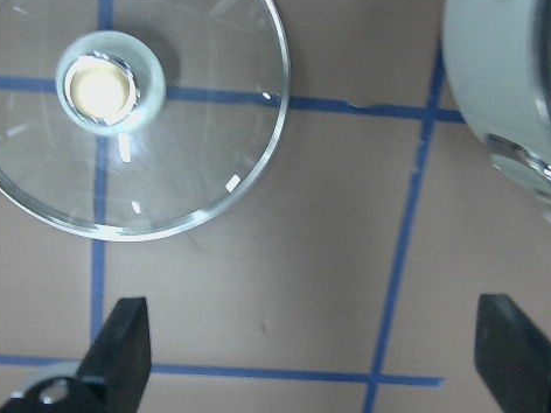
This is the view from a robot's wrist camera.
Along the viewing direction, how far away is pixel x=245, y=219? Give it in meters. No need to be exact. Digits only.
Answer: 0.43
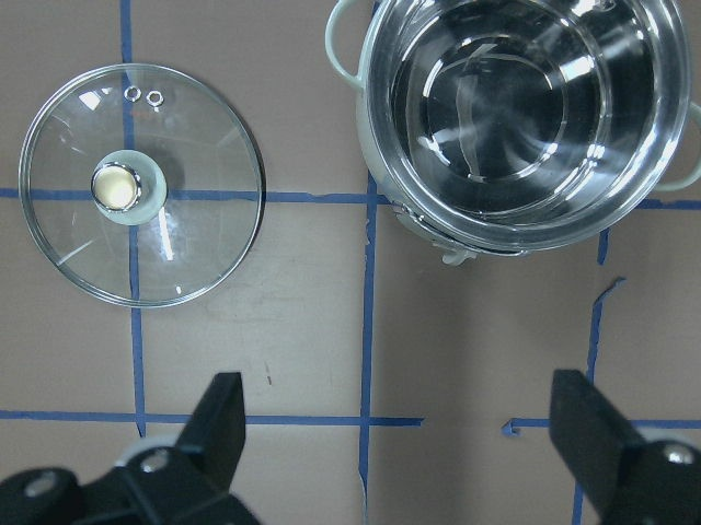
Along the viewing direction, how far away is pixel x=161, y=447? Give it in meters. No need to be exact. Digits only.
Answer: 0.11
